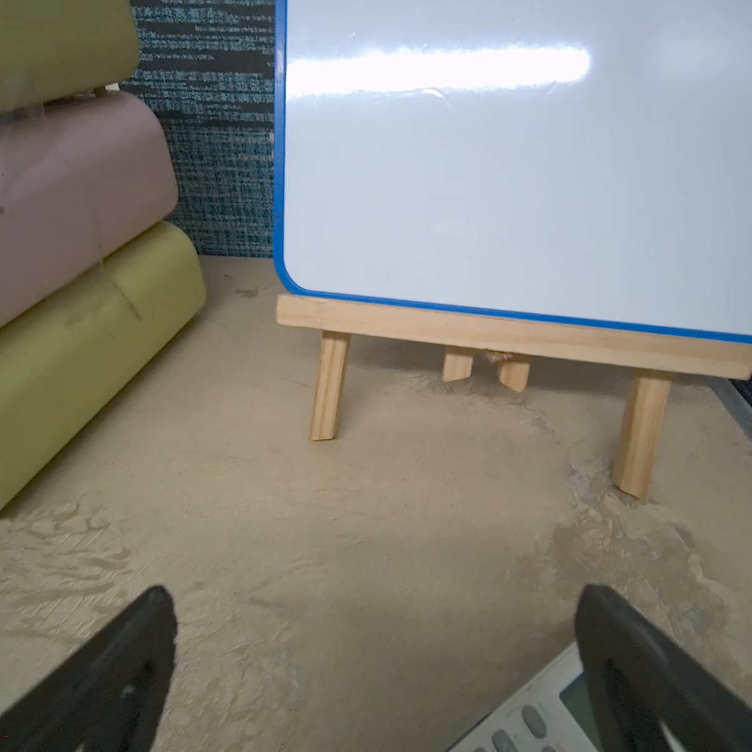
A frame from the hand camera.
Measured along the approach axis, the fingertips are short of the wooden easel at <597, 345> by 12.4 centimetres.
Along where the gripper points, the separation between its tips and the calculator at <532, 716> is 2.4 centimetres.
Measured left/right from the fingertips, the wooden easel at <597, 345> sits 10.3 centimetres to the right.
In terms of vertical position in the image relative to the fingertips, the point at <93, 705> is further down.
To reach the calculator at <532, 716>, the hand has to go right.
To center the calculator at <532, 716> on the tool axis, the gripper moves 5.6 centimetres to the right and 8.7 centimetres down.
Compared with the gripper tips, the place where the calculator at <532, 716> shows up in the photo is lower.
